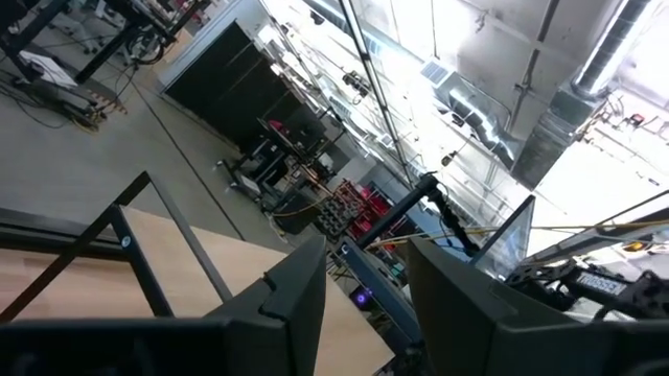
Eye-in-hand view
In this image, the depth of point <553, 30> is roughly 99.3 inches.
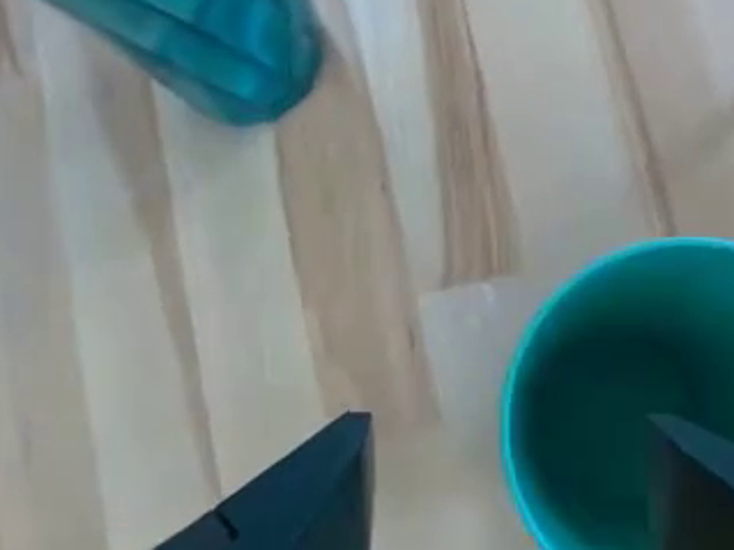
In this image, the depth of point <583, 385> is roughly 10.2 inches.
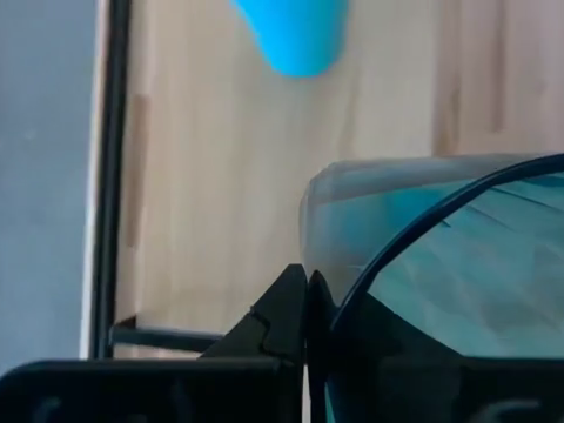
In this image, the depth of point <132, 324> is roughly 11.7 inches.
